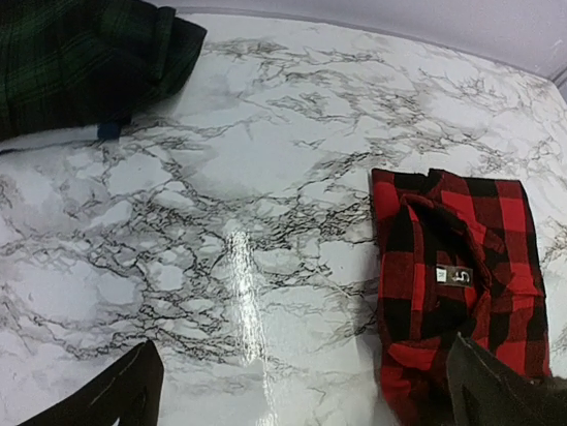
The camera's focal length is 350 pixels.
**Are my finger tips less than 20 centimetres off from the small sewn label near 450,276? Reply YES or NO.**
NO

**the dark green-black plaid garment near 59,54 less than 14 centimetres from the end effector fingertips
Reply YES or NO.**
NO

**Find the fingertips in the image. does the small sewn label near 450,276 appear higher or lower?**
The small sewn label near 450,276 is higher in the image.

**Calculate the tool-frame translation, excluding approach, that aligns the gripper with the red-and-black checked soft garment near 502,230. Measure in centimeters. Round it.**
Shift 22 centimetres right and 10 centimetres down.

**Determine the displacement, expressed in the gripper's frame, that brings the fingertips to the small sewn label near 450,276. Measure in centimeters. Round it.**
The fingertips will meet the small sewn label near 450,276 after a gripper-frame move of 13 centimetres right, 11 centimetres down and 17 centimetres forward.

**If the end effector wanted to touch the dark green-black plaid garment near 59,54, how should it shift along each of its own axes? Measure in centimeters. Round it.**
It's 21 centimetres left, 9 centimetres up and 19 centimetres forward.

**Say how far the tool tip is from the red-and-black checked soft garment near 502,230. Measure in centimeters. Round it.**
It measures 33 centimetres.

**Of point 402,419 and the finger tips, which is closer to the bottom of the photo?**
Point 402,419 is nearer the bottom of the photo than the finger tips.

